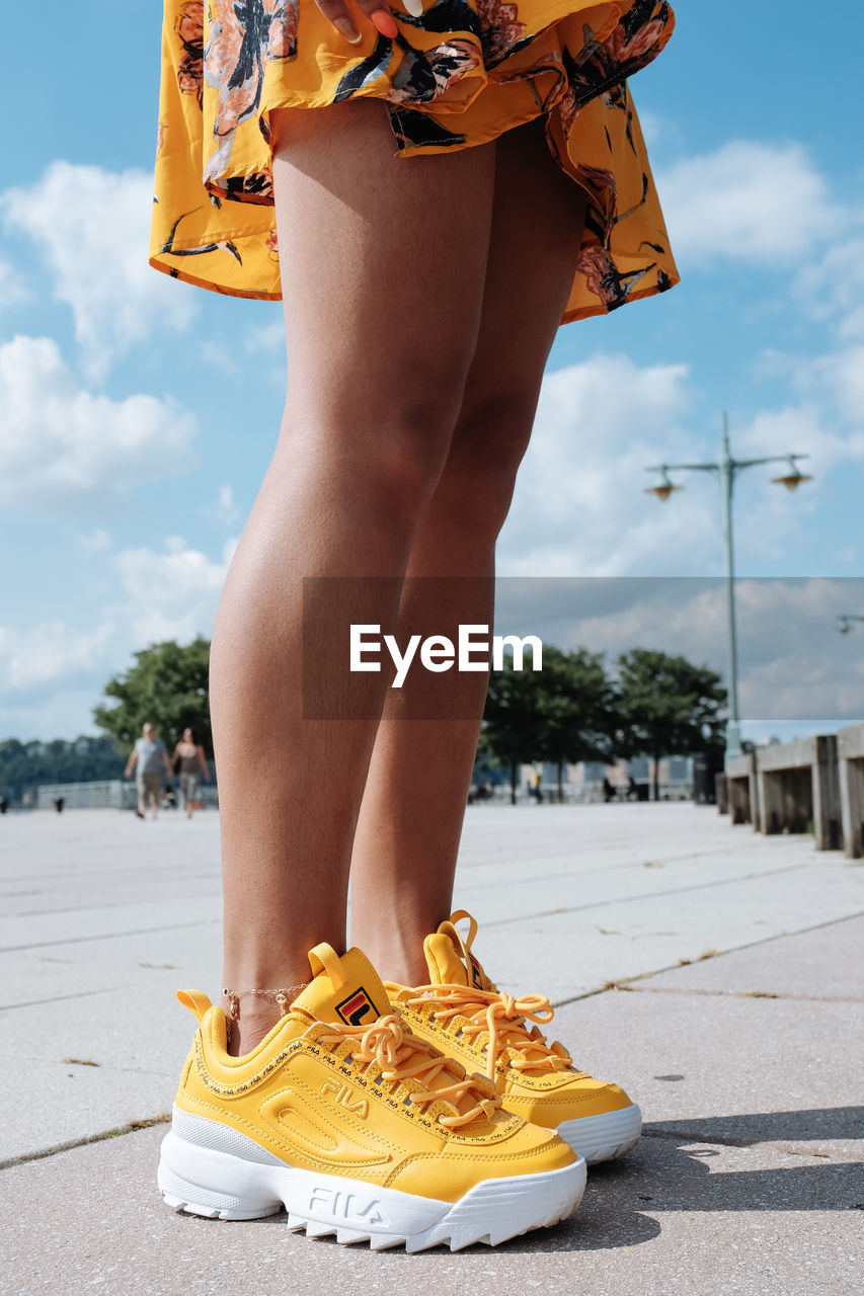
depth at the white rubber sole seen at (351, 1199): 104.7 cm
depth at the yellow shoelace seen at (415, 1067): 110.4 cm
depth at the yellow sneaker seen at (357, 1128): 107.7 cm
depth at the gold ankle chain: 112.2 cm
